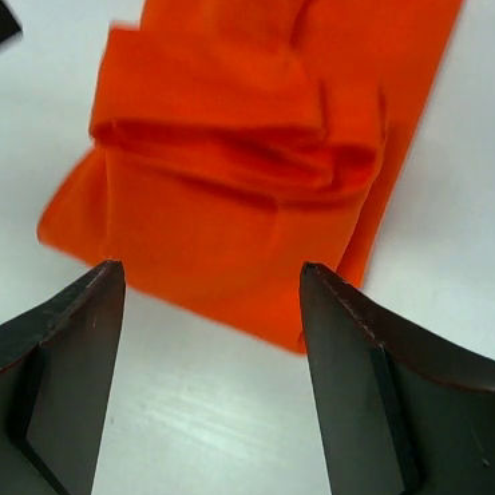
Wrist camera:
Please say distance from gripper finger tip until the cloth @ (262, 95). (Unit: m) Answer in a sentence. From the end effector fingertips to the cloth @ (262, 95) it is 0.074 meters.
